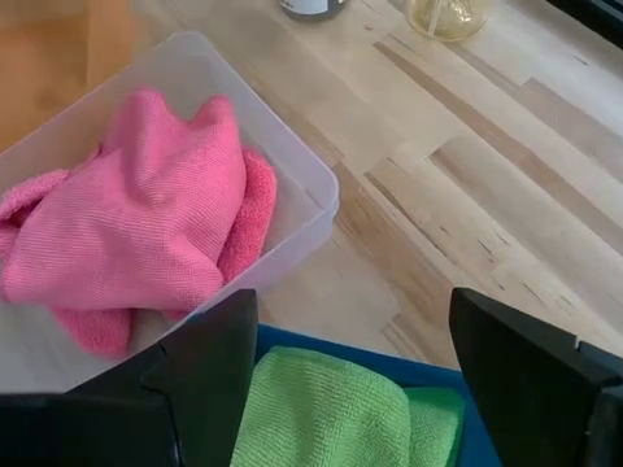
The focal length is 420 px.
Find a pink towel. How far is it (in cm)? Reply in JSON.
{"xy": [110, 235], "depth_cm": 24.2}
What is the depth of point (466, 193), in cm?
32.0
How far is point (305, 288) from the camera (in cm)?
31.0
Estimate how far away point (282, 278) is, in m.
0.314
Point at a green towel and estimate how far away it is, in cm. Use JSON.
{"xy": [330, 415], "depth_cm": 19.4}
